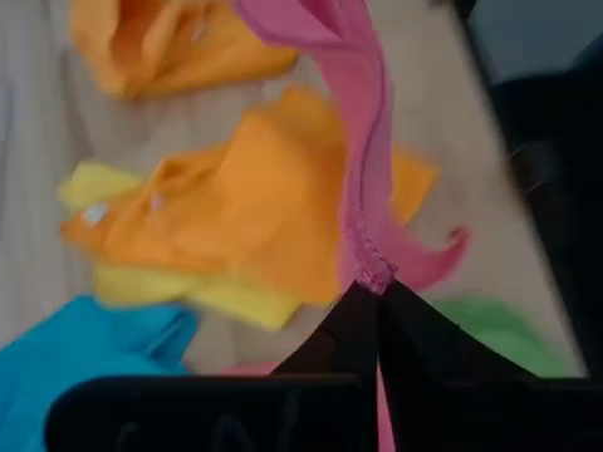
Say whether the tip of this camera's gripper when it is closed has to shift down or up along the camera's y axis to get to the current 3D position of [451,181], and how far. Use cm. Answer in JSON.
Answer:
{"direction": "up", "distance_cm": 6.8}

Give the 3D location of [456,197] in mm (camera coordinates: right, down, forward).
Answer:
(166, -30, 421)

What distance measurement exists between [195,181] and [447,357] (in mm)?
402

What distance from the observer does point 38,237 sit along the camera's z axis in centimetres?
47.8

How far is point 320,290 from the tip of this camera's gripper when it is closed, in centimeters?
29.0

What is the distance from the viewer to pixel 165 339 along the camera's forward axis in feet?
1.398

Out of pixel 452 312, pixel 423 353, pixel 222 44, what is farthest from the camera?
pixel 222 44

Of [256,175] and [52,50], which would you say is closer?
[256,175]

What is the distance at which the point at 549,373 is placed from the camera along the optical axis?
0.350m

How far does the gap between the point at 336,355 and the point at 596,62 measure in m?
0.539

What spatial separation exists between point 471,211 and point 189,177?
0.299m

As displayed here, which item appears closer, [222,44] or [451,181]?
[451,181]

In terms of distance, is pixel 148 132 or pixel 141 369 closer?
pixel 141 369

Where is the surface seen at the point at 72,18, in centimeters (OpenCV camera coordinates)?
(-25.8, -23.6, 49.0)

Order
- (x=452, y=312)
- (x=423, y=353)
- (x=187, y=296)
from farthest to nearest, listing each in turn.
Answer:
(x=187, y=296), (x=452, y=312), (x=423, y=353)

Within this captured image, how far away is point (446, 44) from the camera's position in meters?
0.456

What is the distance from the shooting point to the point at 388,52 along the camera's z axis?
46.3 cm

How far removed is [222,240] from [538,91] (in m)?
0.382

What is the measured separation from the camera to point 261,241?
40.3 cm

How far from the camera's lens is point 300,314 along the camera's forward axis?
42.0 cm

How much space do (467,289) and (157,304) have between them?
31.9 cm

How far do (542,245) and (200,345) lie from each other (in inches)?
14.57

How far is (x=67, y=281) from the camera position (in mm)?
462

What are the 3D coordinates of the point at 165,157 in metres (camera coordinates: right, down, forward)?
(-0.153, -0.077, 0.480)

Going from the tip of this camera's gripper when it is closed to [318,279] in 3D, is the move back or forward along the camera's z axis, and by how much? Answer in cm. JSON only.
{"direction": "forward", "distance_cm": 28.8}

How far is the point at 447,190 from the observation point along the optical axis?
424 millimetres

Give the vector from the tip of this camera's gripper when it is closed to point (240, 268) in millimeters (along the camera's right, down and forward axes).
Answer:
(-81, 21, 301)
